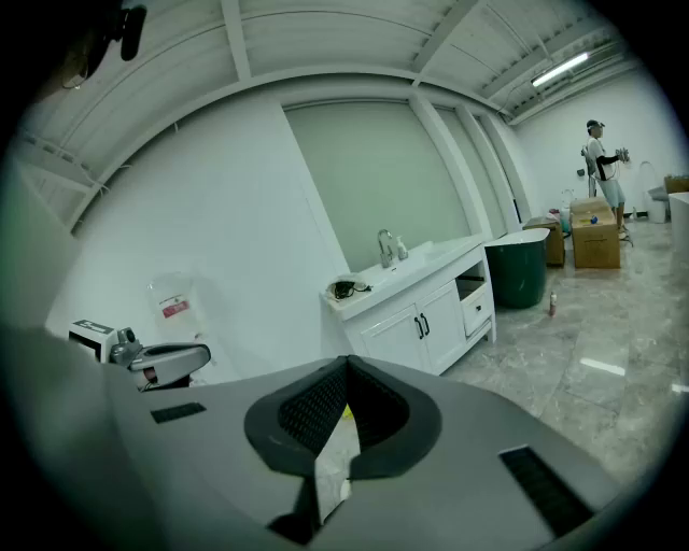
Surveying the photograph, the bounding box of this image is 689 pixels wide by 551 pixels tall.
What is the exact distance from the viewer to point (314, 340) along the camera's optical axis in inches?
44.00

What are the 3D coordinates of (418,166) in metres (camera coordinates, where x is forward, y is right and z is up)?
(1.439, 0.763, 1.149)

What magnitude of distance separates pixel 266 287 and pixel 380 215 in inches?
42.41

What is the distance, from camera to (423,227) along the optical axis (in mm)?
1449

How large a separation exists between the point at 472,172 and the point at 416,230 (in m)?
1.398

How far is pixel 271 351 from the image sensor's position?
1.050 metres

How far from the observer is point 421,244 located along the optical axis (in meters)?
1.439

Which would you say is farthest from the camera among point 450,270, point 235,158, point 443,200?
point 443,200

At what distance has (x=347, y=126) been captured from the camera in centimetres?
126.3

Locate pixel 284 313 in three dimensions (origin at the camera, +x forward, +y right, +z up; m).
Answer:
(1.063, -0.418, -0.264)

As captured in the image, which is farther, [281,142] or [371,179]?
[371,179]

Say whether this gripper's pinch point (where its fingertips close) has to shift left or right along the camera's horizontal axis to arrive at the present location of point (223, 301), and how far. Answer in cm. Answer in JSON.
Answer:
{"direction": "left", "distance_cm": 84.0}

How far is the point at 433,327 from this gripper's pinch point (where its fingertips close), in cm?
83.2

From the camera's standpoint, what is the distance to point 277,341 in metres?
1.057

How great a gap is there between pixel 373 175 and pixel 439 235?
0.879 m

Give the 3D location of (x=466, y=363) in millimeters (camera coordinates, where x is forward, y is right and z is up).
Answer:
(895, 841, -611)

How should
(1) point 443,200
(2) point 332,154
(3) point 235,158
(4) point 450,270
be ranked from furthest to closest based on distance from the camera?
(1) point 443,200
(2) point 332,154
(3) point 235,158
(4) point 450,270

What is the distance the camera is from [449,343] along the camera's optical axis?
0.804 m

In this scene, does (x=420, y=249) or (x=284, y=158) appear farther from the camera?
(x=420, y=249)

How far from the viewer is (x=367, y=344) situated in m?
0.679

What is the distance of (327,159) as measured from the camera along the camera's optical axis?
123.0cm

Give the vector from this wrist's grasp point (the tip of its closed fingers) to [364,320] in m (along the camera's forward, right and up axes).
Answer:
(0.559, 0.086, -0.135)

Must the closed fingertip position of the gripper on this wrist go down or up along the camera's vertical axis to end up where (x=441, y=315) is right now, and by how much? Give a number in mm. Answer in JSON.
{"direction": "down", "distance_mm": 161}

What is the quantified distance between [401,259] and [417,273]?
50.8cm

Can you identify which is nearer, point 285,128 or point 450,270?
point 450,270

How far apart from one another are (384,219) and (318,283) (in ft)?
2.640

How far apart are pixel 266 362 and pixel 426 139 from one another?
2.765m
